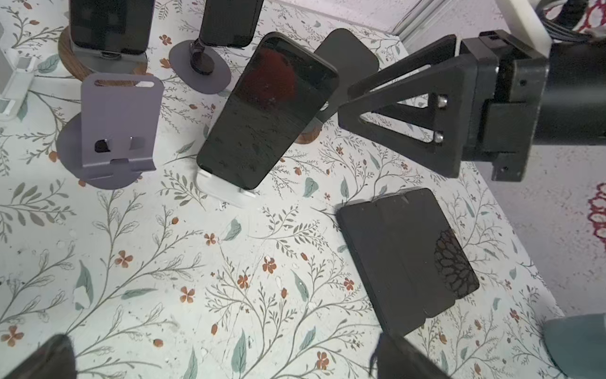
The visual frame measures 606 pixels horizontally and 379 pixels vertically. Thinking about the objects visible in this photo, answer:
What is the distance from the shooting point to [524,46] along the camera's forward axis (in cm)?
20.4

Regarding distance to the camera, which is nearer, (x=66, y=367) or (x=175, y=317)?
(x=66, y=367)

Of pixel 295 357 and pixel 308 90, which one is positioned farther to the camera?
pixel 295 357

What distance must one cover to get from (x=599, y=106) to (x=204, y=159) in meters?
0.27

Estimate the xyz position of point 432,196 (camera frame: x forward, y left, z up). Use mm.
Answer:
(559, -193, -8)

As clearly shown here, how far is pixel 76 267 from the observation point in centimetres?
22.1

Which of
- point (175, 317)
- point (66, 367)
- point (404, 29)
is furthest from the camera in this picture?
point (404, 29)

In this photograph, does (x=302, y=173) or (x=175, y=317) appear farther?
(x=302, y=173)

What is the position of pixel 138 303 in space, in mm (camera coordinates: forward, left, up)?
(240, 135, -88)

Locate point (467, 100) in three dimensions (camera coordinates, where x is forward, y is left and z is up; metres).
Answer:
(0.199, -0.087, 0.047)

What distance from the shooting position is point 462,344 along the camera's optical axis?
18.25 inches

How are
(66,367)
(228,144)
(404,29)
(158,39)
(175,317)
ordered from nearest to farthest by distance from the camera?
1. (66,367)
2. (175,317)
3. (228,144)
4. (158,39)
5. (404,29)

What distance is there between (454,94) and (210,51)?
1.062 ft

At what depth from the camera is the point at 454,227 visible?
576 millimetres

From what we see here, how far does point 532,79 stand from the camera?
18.6 centimetres

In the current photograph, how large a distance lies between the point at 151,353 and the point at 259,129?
0.639ft

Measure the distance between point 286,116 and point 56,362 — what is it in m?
0.23

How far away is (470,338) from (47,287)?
49.4 centimetres

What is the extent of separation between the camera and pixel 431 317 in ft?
1.45

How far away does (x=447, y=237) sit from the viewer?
532 millimetres

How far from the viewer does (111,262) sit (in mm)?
238

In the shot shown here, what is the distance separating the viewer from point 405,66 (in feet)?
0.86

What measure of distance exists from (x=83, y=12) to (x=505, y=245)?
705mm
